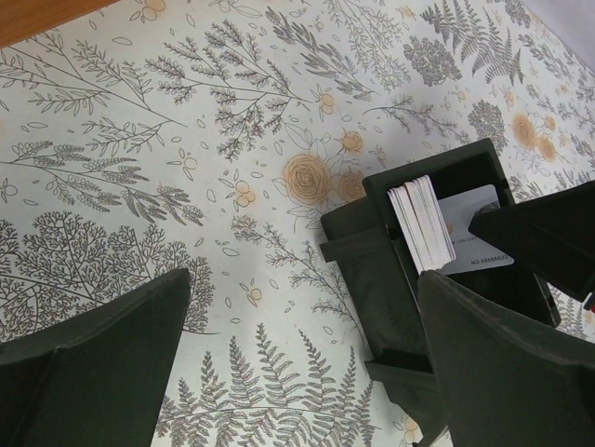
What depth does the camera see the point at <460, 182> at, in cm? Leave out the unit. 27.8
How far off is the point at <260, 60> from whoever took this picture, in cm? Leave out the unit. 30.0
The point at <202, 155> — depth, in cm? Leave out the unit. 26.5
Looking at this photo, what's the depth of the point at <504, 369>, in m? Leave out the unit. 0.083
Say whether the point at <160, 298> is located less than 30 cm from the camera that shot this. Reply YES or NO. YES
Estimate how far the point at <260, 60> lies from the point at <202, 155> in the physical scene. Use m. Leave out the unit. 0.091
